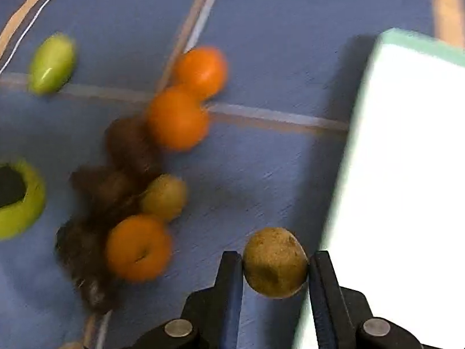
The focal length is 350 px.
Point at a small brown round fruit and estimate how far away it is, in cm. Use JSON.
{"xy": [274, 257], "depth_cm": 11.2}
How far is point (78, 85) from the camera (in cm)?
24.1
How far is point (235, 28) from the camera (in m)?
0.253
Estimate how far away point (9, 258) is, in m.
0.187
